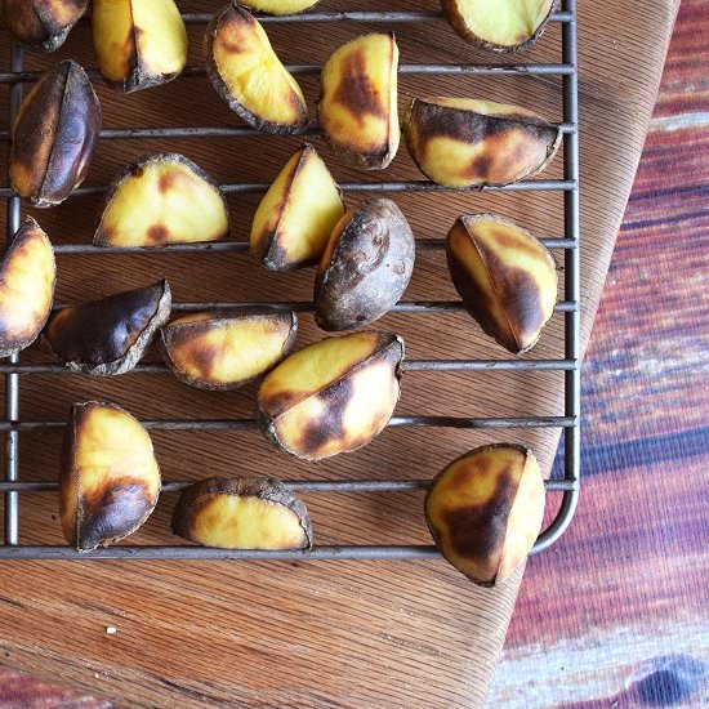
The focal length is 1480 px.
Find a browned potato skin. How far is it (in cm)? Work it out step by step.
Position in the image: (54, 135)
Endpoints: (36, 205), (72, 61)
Size in the image = sqrt((72 - 36)**2 + (205 - 61)**2) = 148 px
Actual size ~ 4.9 cm
Depth = focal length * actual size / size in the image = 1480 * 4.9 / 148 = 49.0 cm
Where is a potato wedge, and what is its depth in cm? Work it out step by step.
Position in the image: (477, 141)
Endpoints: (404, 134), (557, 148)
Size in the image = sqrt((557 - 404)**2 + (148 - 134)**2) = 154 px
Actual size ~ 5.1 cm
Depth = focal length * actual size / size in the image = 1480 * 5.1 / 154 = 49.0 cm
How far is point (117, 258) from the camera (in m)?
0.522
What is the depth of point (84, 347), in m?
0.486
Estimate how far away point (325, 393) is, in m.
0.481
